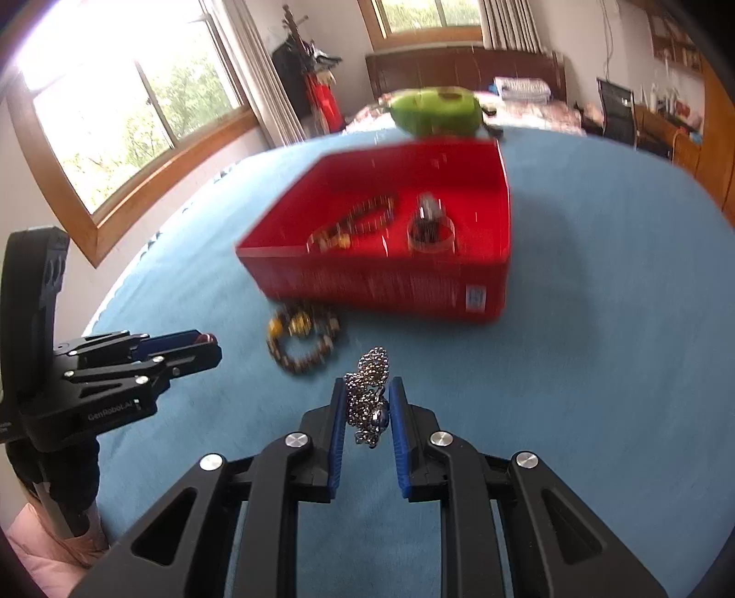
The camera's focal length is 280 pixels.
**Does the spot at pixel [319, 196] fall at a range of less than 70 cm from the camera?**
yep

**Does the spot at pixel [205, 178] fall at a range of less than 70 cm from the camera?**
nope

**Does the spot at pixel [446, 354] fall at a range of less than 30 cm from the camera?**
yep

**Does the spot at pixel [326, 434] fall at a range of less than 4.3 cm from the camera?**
nope

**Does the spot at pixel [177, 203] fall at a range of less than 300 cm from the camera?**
yep

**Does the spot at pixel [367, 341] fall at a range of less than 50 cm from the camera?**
yep

